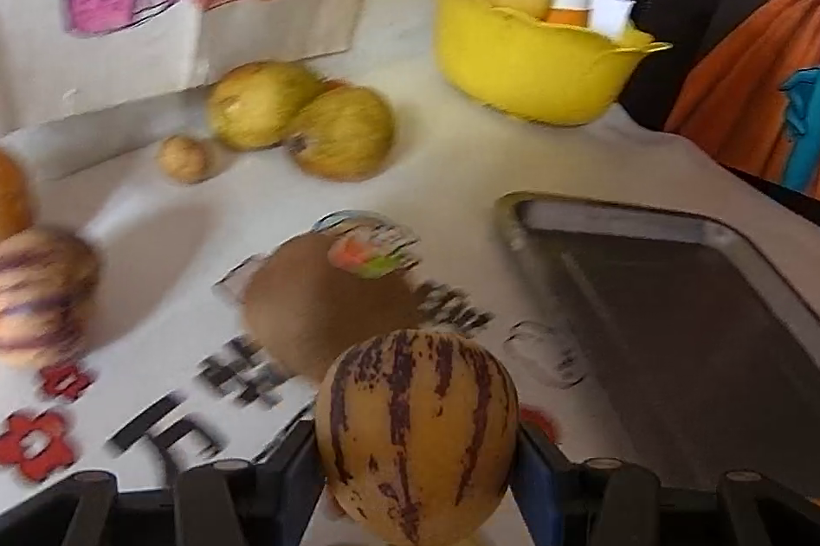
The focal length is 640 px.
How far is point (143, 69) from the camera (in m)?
0.302
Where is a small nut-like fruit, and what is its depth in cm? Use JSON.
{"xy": [182, 156], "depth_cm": 31.2}
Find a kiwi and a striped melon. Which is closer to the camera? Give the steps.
Kiwi: pixel (306, 308), depth: about 21.1 cm
Striped melon: pixel (417, 409), depth: about 12.7 cm
Depths: 12.7 < 21.1
Closer: striped melon
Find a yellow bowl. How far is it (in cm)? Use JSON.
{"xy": [523, 66], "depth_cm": 47.2}
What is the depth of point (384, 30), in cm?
52.9
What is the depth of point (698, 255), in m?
0.404
